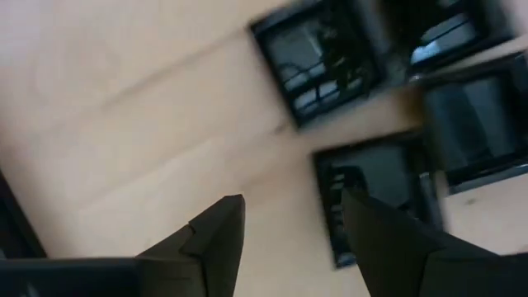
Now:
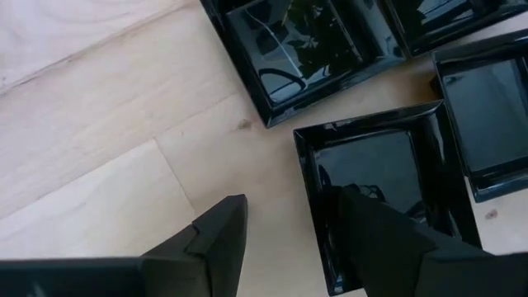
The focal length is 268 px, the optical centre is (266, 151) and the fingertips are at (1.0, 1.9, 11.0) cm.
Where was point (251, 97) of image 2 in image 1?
[287, 107]
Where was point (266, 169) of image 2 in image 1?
[294, 164]
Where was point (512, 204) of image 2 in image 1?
[488, 194]
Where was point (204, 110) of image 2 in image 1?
[250, 118]
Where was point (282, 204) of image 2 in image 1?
[297, 198]
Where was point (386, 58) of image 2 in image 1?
[387, 83]
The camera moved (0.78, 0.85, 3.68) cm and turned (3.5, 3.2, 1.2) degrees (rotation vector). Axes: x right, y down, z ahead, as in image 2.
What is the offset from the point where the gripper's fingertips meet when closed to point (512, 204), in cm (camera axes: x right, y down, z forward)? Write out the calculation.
In image 1: (488, 194)
Lens distortion: small
Corrected for the turn = (488, 194) rotated by (-3.5, -3.2, -1.2) degrees = (467, 204)
Parallax in x = 467 - 512 = -45 px
Pixels from centre = 467 - 266 = 201 px
Depth = (focal length * move right - pixels from centre * move ahead) / parallax = (268 * 0.78 - 201 * 3.68) / (-45) = (209.04 - 739.68) / (-45) = -530.64 / (-45) = 11.8 cm
Right of the camera ≈ 11.0 cm
Down from the camera ≈ 2.4 cm
Offset = (right, down, depth) - fingertips = (11.0, 2.4, 11.8) - (1.0, 1.9, 11.0) = (10.0, 0.5, 0.8) cm
Between the fingers? no
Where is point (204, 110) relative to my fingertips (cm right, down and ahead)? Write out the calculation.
In image 1: (250, 118)
Lens distortion: small
Corrected for the turn = (250, 118) rotated by (-3.5, -3.2, -1.2) degrees = (235, 135)
Parallax in x = 235 - 204 = 31 px
Pixels from centre = 235 - 266 = -31 px
Depth = (focal length * move right - pixels from centre * move ahead) / parallax = (268 * 0.78 - (-31) * 3.68) / 31 = (209.04 - (-114.08)) / 31 = 323.12 / 31 = 10.4 cm
Right of the camera = (x - centre x) * depth / focal length = (204 - 266) * 10.4 / 268 = -2.4 cm
Down from the camera = (y - centre y) * depth / focal length = (110 - 151) * 10.4 / 268 = -1.6 cm
Offset = (right, down, depth) - fingertips = (-2.4, -1.6, 10.4) - (1.0, 1.9, 11.0) = (-3.4, -3.5, -0.6) cm
Between the fingers? no
